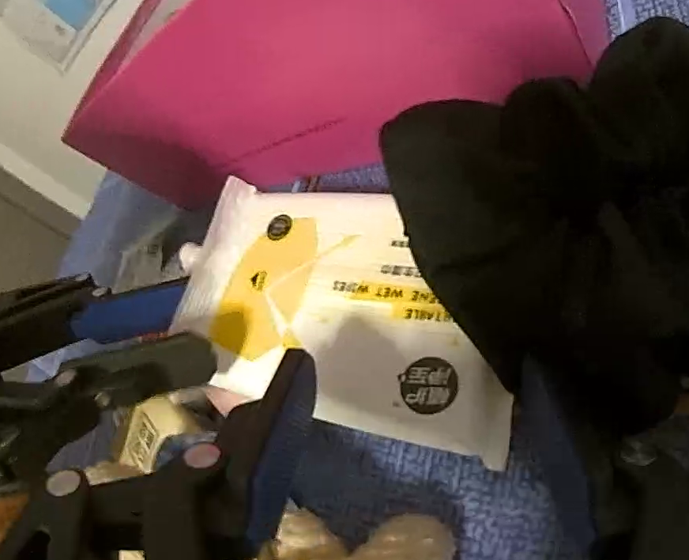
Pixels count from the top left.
### Which is the more faraway one, the spot at pixel <114, 188> or the spot at pixel <241, 128>?
The spot at pixel <114, 188>.

### Which is the more faraway one, the spot at pixel <634, 466> or the spot at pixel <302, 103>?
The spot at pixel <302, 103>.

### Which is the more faraway one, the spot at pixel <234, 232> or the spot at pixel <340, 512>?
The spot at pixel <234, 232>.

### From where this photo was taken, how far away is the spot at pixel <427, 29>? No need to be exact.
5 inches.

### Distance from the spot at pixel <634, 466> to the spot at pixel <340, 512>? No need to be exact.
4 inches.

### Can you estimate how far the spot at pixel <241, 128> is from the spot at pixel <114, 188>? No need to be exact.
15 inches.

